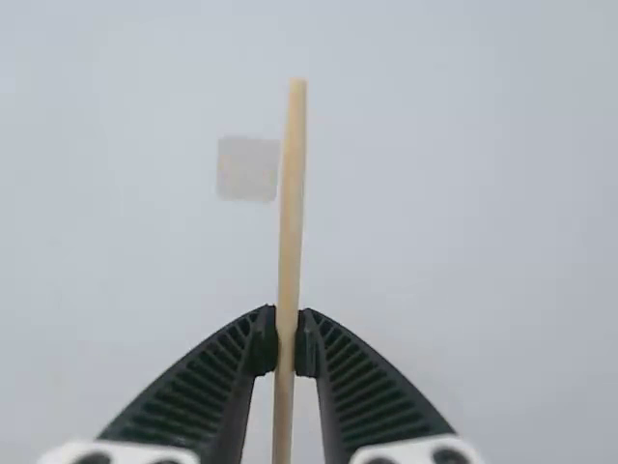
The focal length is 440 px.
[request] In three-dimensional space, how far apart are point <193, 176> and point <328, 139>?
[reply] 5.1in or so.
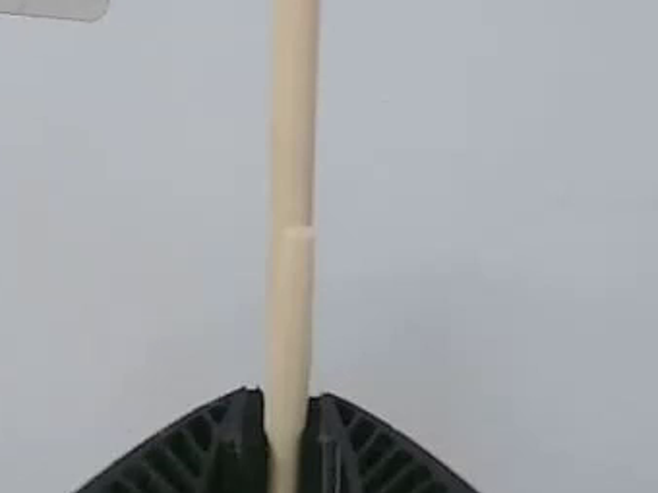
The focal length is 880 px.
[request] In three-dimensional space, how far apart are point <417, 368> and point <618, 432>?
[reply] 4.8in or so.
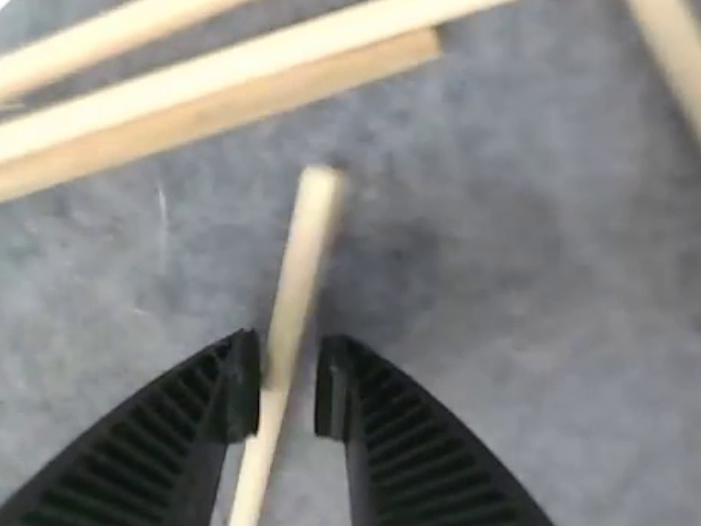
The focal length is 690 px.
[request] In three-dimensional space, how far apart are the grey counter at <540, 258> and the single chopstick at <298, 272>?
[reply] 1.7in or so.
